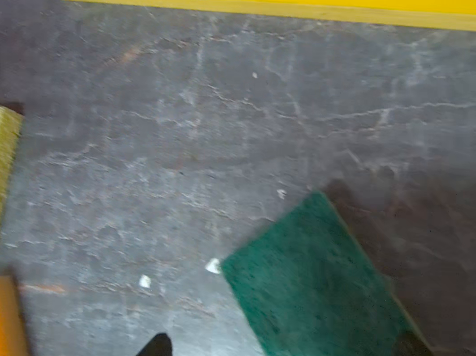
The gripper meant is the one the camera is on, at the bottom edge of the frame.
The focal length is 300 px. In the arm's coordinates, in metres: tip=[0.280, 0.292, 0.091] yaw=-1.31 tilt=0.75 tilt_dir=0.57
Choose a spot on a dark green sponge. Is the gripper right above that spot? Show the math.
Dark green sponge: at (318, 304)
Spot straight below the gripper: (308, 315)
Gap right in the picture ≈ 0.005 m
Gap up in the picture ≈ 0.005 m
Picture right, in the arm's axes = (cos(yaw), sin(yaw)) = (cos(-1.31), sin(-1.31)) = (0.258, -0.966)
Picture up, in the arm's axes = (-sin(yaw), cos(yaw)) = (0.966, 0.258)
Move = gap right · picture right + gap up · picture up = 0.005 · (0.258, -0.966) + 0.005 · (0.966, 0.258) = (0.006, -0.004) m
Goal = tip + move = (0.280, 0.292) + (0.006, -0.004) = (0.286, 0.288) m
Distance to move = √(0.006² + (-0.004)²) = 0.007 m
Lined up (within 0.02 m)? 0.007 < 0.02, so yes
